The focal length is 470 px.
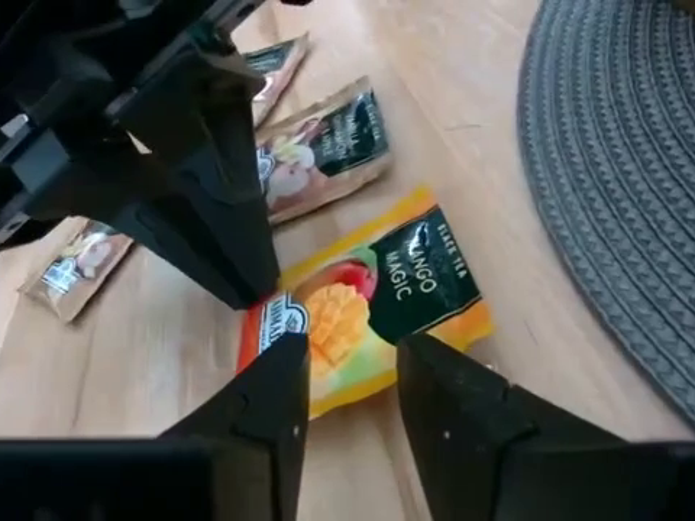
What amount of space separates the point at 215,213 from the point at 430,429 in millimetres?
97

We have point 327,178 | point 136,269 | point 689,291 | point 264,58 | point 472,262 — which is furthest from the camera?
point 264,58

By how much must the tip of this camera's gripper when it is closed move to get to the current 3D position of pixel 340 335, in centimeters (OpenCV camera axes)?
(-0.3, 0.3, 2.8)

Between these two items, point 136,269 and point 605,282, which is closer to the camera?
point 605,282

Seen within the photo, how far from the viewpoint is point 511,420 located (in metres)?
0.07

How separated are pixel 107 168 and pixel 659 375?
0.15m

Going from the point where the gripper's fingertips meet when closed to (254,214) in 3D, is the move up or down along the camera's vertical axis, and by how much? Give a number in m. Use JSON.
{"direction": "up", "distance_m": 0.034}

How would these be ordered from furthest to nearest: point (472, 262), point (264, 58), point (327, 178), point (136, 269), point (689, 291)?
point (264, 58)
point (136, 269)
point (327, 178)
point (472, 262)
point (689, 291)

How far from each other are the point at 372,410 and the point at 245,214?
73 mm

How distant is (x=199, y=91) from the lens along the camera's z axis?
0.431 feet

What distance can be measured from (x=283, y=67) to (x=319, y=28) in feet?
0.12

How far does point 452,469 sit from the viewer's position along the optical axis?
0.08 meters

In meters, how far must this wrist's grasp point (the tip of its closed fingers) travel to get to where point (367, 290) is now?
0.04

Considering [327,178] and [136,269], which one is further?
[136,269]

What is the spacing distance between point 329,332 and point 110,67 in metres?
0.10

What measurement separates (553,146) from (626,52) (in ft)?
0.14

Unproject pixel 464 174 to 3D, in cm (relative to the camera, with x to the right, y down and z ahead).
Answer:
(3.8, -2.8, 15.8)

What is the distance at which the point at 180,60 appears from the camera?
125 millimetres

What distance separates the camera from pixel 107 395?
171mm

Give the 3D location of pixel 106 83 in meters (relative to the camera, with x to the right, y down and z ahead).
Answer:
(-0.069, -0.050, 0.126)

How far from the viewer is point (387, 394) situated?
12.6cm

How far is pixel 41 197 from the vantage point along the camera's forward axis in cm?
13.6

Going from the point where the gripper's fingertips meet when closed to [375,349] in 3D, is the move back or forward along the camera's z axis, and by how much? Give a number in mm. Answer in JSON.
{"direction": "forward", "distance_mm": 22}

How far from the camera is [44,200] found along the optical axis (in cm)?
13.7

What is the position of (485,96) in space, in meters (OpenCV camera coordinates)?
(0.050, -0.060, 0.175)

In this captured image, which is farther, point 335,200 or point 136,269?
point 136,269

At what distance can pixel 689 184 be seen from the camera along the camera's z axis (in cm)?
12.4
